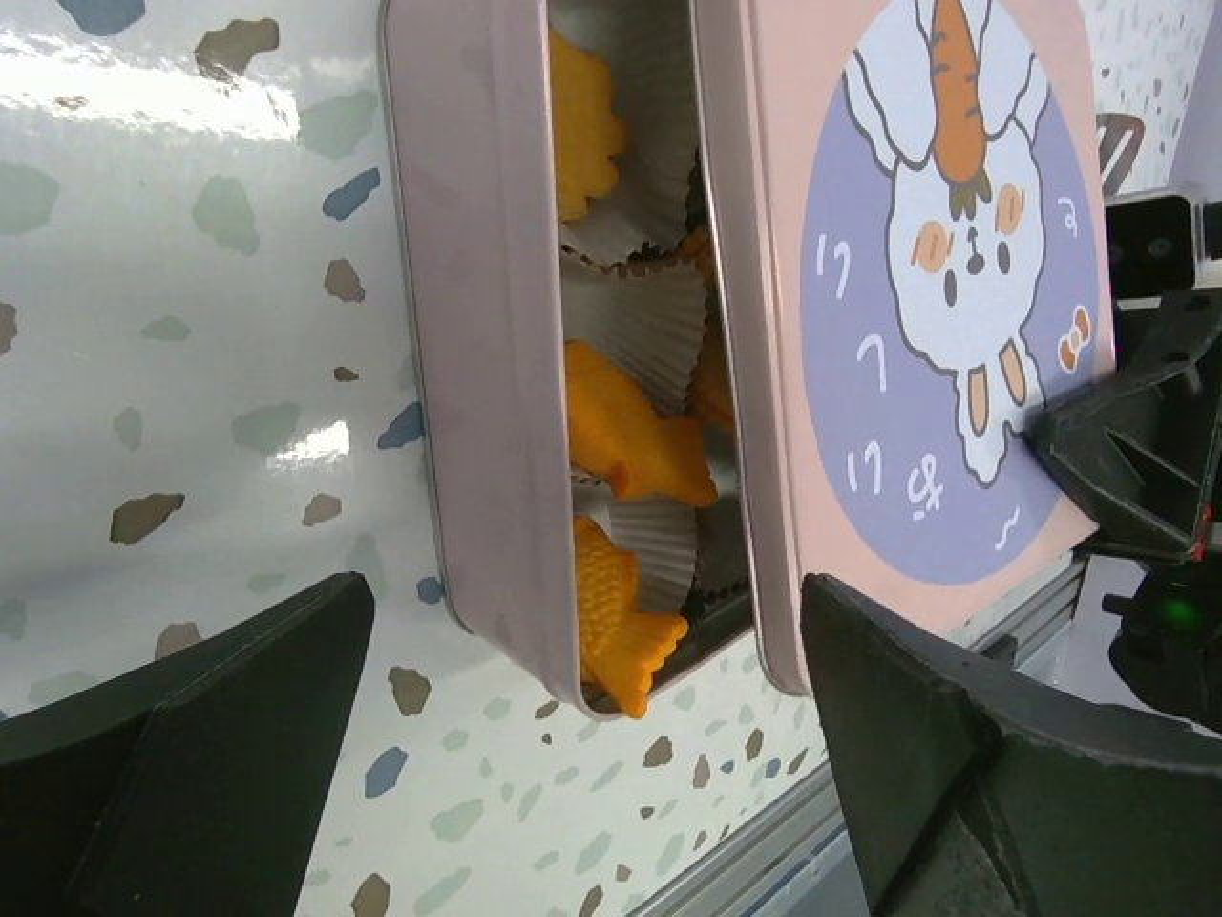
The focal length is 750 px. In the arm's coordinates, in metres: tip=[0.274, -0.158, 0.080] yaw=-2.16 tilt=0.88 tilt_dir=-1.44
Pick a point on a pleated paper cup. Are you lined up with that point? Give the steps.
Pleated paper cup: at (642, 37)
Where the gripper would land if lowered straight down: (407, 493)
Gap right in the picture ≈ 0.064 m
Gap up in the picture ≈ 0.115 m
Picture right, in the arm's axes = (cos(yaw), sin(yaw)) = (cos(-2.16), sin(-2.16)) = (-0.556, -0.831)
Picture up, in the arm's axes = (-sin(yaw), cos(yaw)) = (0.831, -0.556)
Move = gap right × picture right + gap up × picture up = 0.064 × (-0.556, -0.831) + 0.115 × (0.831, -0.556) = (0.060, -0.117) m
Target = tip + move = (0.274, -0.158) + (0.060, -0.117) = (0.334, -0.275) m
Length of the move = √(0.060² + (-0.117)²) = 0.131 m
Lined up (within 0.02 m)? 0.131 ≥ 0.02, so no
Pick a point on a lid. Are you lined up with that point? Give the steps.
Lid: at (905, 218)
Where the gripper would land if lowered straight down: (407, 493)
Gap right in the picture ≈ 0.093 m
Gap up in the picture ≈ 0.071 m
Picture right, in the arm's axes = (cos(yaw), sin(yaw)) = (cos(-2.16), sin(-2.16)) = (-0.556, -0.831)
Picture up, in the arm's axes = (-sin(yaw), cos(yaw)) = (0.831, -0.556)
Move = gap right × picture right + gap up × picture up = 0.093 × (-0.556, -0.831) + 0.071 × (0.831, -0.556) = (0.007, -0.117) m
Target = tip + move = (0.274, -0.158) + (0.007, -0.117) = (0.281, -0.275) m
Length of the move = √(0.007² + (-0.117)²) = 0.117 m
Lined up (within 0.02 m)? 0.117 ≥ 0.02, so no
